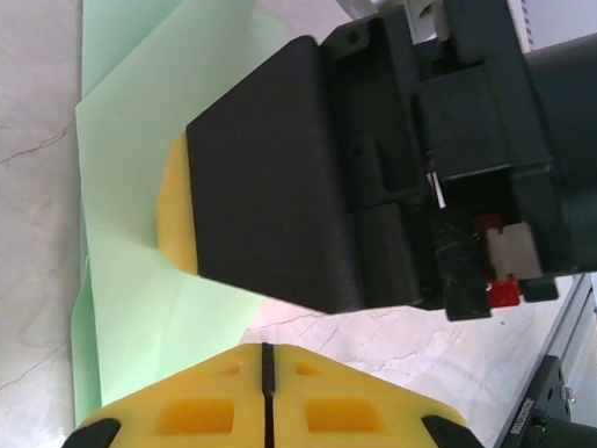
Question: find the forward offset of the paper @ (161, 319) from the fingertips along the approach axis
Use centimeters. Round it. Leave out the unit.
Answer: 5

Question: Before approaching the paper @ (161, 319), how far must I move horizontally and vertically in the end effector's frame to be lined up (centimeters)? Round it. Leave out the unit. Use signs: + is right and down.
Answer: -3, 3

